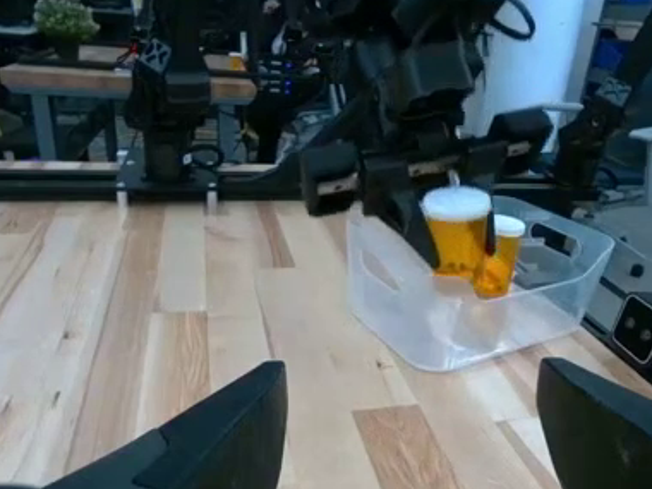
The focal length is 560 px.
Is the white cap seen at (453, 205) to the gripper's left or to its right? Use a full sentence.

To reach the white cap seen at (453, 205), the hand has to go right.

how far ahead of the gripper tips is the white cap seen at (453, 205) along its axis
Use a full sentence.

The approach depth from the fingertips to the white cap seen at (453, 205) is about 11.0 in.

